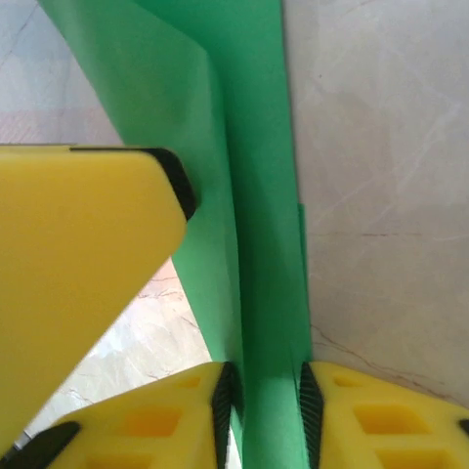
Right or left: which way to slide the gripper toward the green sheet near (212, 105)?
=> Left
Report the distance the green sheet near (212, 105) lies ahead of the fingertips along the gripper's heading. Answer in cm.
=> About 1.8 cm
